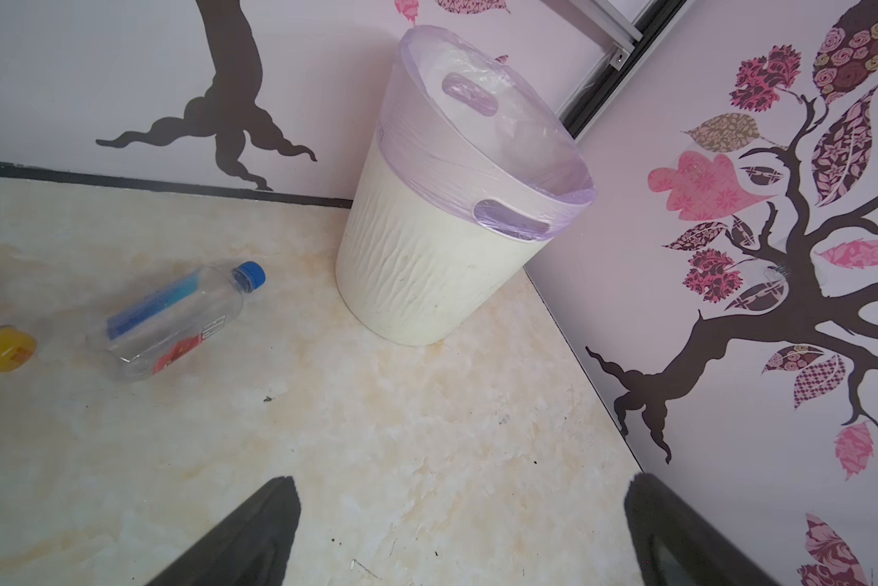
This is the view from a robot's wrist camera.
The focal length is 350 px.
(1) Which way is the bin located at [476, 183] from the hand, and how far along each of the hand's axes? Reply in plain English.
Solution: About 0.7 inches right, 1.3 inches up and 10.3 inches forward.
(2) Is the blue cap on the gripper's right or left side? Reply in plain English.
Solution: Easy: left.
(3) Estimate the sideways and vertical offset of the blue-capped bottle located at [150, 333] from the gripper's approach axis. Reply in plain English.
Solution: The sideways and vertical offset from the gripper's axis to the blue-capped bottle located at [150, 333] is 12.4 inches left and 4.0 inches down.
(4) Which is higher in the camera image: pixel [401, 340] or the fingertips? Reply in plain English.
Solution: Pixel [401, 340] is higher in the camera image.
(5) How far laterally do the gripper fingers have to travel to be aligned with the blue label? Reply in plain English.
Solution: I'd say 11.7 inches left.
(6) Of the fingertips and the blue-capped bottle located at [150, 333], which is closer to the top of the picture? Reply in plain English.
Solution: The blue-capped bottle located at [150, 333] is closer to the top edge than the fingertips.
